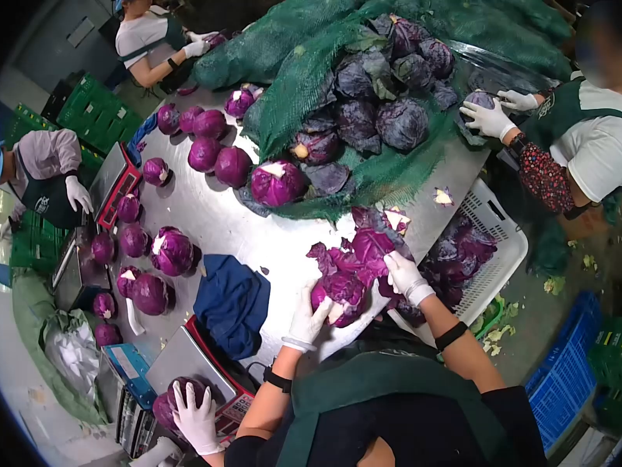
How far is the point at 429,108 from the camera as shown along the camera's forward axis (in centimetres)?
59.9

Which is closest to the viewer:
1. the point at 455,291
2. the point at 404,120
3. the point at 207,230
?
the point at 404,120

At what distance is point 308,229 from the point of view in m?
0.598

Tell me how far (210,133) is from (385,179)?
1.764 ft

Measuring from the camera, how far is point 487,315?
2.792 feet

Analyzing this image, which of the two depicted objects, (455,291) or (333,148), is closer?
(333,148)

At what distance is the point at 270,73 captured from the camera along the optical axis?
662mm

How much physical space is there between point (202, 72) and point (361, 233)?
819mm

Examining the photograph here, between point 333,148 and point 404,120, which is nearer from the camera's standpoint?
point 404,120

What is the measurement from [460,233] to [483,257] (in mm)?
155

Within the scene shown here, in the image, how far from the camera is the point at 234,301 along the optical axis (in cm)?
57.2

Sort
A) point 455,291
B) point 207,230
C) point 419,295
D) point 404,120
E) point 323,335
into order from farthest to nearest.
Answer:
point 455,291
point 207,230
point 323,335
point 404,120
point 419,295

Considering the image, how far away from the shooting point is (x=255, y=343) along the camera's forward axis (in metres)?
0.543

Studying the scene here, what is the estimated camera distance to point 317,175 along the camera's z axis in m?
0.617

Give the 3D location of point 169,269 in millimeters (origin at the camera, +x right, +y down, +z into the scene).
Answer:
(-380, 96, 555)

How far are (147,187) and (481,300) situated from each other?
1310mm

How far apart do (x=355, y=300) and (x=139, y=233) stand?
699 millimetres

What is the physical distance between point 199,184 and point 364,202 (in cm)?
51.8

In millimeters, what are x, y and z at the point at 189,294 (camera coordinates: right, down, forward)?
(-360, 178, 625)

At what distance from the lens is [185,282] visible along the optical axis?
2.110ft

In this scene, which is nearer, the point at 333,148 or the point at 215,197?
the point at 333,148

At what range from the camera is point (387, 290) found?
499 mm

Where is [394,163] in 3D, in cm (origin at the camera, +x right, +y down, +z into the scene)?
(20.9, -17.9, 56.0)
